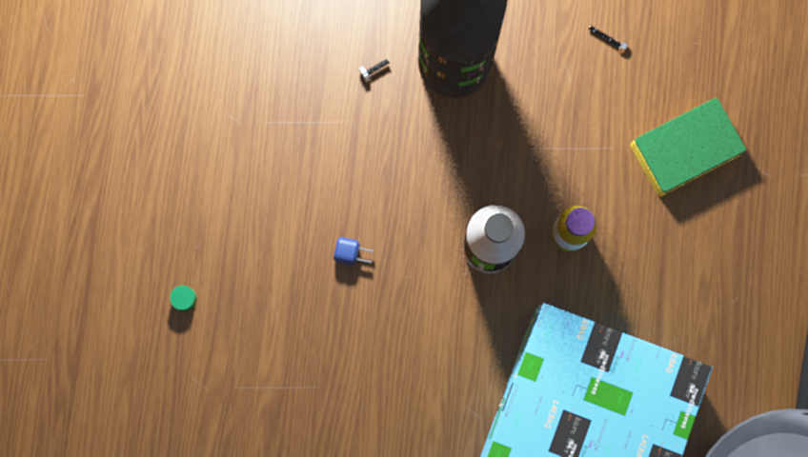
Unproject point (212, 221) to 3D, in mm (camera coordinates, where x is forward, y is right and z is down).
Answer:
(1496, -224, -8)

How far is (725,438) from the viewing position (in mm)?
1417

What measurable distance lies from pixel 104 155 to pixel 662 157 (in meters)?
0.650

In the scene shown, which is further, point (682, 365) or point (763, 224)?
point (763, 224)

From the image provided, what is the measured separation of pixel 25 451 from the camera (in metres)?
1.457

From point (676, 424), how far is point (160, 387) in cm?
57.8

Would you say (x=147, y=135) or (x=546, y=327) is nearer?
(x=546, y=327)

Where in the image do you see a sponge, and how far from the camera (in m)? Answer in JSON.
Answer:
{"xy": [688, 147], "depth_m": 1.475}

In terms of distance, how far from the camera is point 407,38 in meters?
1.528

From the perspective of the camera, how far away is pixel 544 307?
138.2cm

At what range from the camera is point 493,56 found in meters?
1.426

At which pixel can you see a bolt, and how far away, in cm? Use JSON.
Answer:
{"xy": [373, 69], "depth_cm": 150.9}

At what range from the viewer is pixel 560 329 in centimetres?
137.8

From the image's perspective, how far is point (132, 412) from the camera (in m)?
1.463

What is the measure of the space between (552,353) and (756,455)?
280 mm

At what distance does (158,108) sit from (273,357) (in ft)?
1.068

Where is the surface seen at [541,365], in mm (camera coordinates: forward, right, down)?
(1373, 147, 146)

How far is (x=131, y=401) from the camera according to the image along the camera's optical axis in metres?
1.465
